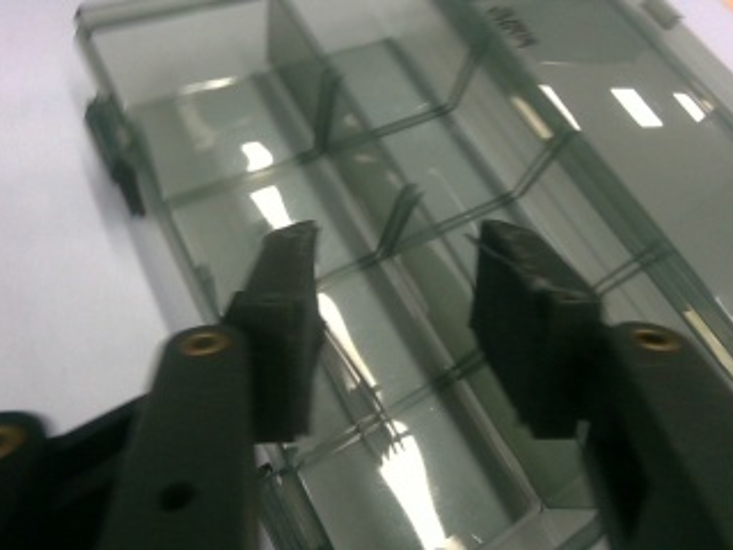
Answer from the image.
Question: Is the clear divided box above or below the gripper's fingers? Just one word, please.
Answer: Below

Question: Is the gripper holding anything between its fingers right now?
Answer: No, its fingers are open with nothing gripped between them.

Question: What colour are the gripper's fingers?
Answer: Black

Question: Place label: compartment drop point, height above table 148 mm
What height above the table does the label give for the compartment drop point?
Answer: 148 mm

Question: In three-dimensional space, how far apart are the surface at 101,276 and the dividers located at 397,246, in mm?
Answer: 97 mm

